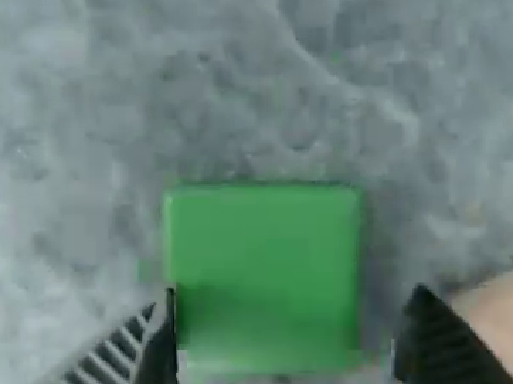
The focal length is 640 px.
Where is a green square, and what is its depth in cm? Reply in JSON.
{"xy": [261, 257], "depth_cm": 11.6}
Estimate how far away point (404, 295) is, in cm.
12.6
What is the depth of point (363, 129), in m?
0.118
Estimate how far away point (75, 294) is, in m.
0.127
